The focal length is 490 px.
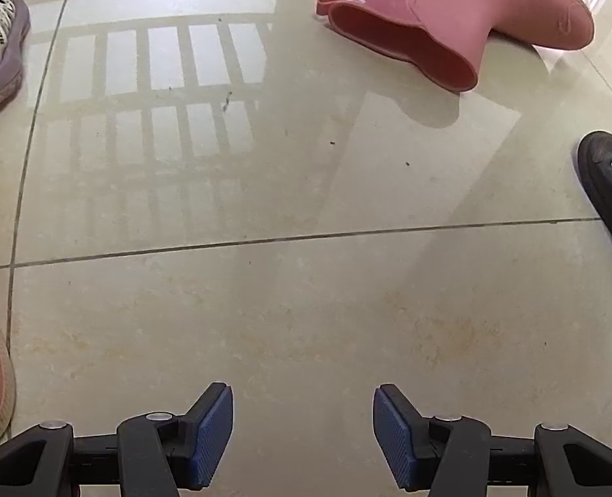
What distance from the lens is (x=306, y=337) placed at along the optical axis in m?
0.255

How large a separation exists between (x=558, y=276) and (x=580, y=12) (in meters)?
0.310

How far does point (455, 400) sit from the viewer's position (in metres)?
0.251

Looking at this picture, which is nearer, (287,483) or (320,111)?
(287,483)

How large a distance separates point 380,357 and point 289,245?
0.083m

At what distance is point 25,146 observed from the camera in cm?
28.6

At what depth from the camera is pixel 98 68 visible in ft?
1.104

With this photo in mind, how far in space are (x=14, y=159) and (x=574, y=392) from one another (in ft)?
1.292

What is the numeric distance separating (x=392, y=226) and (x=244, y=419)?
0.498ft

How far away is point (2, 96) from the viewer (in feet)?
0.956

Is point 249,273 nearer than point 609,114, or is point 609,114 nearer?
point 249,273

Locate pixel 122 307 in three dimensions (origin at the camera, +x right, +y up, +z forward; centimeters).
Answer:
(-9.7, -3.0, 24.4)

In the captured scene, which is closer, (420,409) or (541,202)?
(420,409)

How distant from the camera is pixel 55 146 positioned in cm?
29.1

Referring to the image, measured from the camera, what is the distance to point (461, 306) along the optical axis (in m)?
0.284

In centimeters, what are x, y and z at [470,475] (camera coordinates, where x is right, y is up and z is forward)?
(2.8, -3.8, 7.2)

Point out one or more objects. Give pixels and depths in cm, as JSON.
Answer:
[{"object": "tipped pink boot", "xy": [450, 11], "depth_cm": 39.0}]

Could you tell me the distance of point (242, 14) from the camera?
40.5 cm
